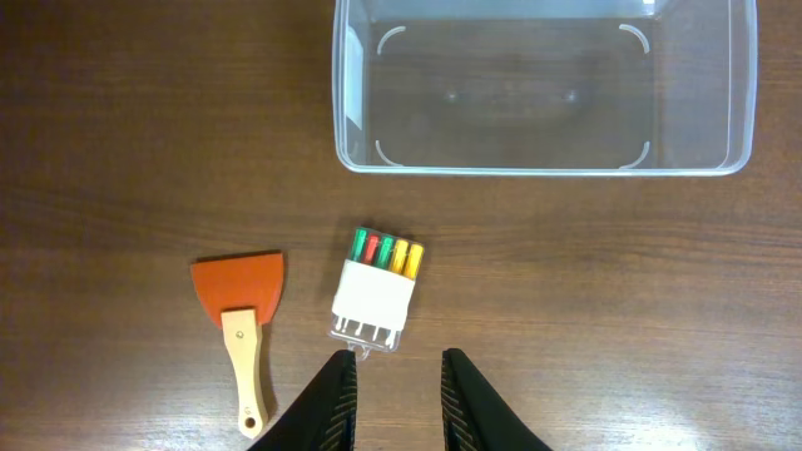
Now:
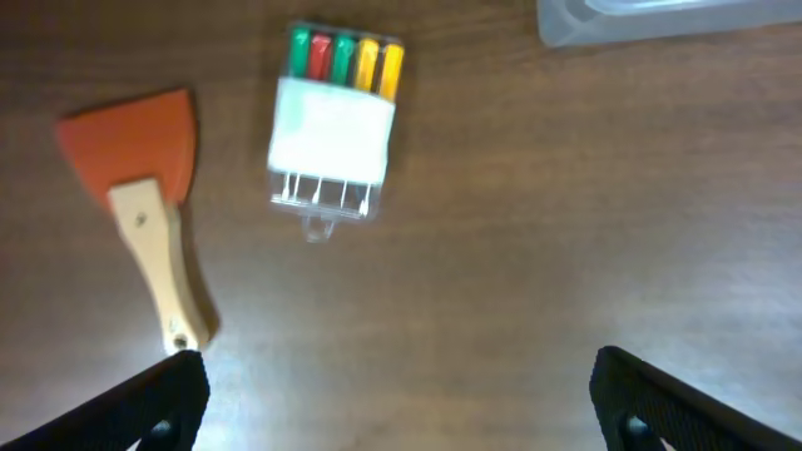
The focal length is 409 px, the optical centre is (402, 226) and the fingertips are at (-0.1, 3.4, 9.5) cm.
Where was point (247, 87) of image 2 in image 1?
[322, 255]
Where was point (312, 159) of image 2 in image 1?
[359, 310]
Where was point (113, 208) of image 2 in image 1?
[221, 325]
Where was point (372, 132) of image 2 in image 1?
[399, 297]
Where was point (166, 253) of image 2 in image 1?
[252, 359]
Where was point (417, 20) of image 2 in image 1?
[433, 229]
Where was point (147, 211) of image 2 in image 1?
[244, 329]
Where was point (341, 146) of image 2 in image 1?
[379, 306]
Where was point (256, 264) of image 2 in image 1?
[310, 370]
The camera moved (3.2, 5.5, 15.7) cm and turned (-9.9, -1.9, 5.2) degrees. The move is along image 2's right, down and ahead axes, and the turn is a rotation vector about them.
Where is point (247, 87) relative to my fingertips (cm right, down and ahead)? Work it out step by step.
In image 1: (322, 255)
Lens distortion: small
Corrected for the turn = (322, 255) rotated by (9.9, 1.9, -5.2) degrees = (336, 191)
Parallax in y = 191 - 87 = 104 px
Pixels from centre = 191 - 226 = -35 px
Depth = (focal length * move down - pixels from centre * move ahead) / parallax = (409 * 5.5 - (-35) * 15.7) / 104 = (2249.5 - (-549.5)) / 104 = 2799 / 104 = 26.9 cm
Right of the camera ≈ -10.3 cm
Down from the camera ≈ -9.3 cm
Offset = (right, down, depth) - fingertips = (-10.3, -9.3, 26.9) - (-0.1, 3.4, 9.5) = (-10.2, -12.7, 17.4) cm
Between the fingers? no
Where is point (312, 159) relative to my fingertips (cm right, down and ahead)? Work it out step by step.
In image 1: (359, 310)
Lens distortion: small
Corrected for the turn = (359, 310) rotated by (9.9, 1.9, -5.2) degrees = (378, 241)
Parallax in y = 241 - 159 = 82 px
Pixels from centre = 241 - 226 = 15 px
Depth = (focal length * move down - pixels from centre * move ahead) / parallax = (409 * 5.5 - 15 * 15.7) / 82 = (2249.5 - 235.5) / 82 = 2014 / 82 = 24.6 cm
Right of the camera = (x - centre x) * depth / focal length = (312 - 402) * 24.6 / 409 = -5.4 cm
Down from the camera = (y - centre y) * depth / focal length = (159 - 226) * 24.6 / 409 = -4.0 cm
Offset = (right, down, depth) - fingertips = (-5.4, -4.0, 24.6) - (-0.1, 3.4, 9.5) = (-5.3, -7.4, 15.1) cm
Between the fingers? no
